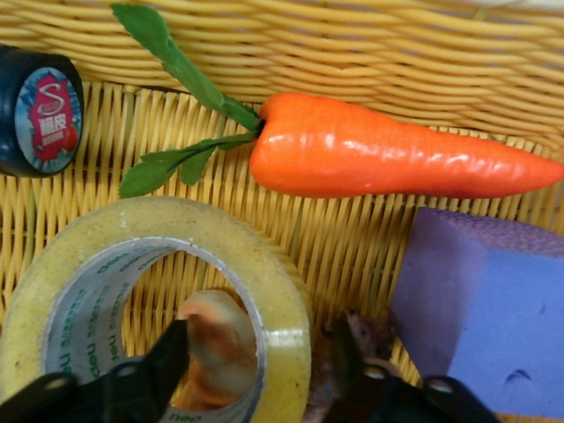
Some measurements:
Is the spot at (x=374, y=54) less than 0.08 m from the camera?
no
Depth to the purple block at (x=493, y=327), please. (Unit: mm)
119 mm
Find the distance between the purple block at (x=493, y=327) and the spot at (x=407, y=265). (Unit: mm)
52 mm
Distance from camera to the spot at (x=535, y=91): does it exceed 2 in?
yes
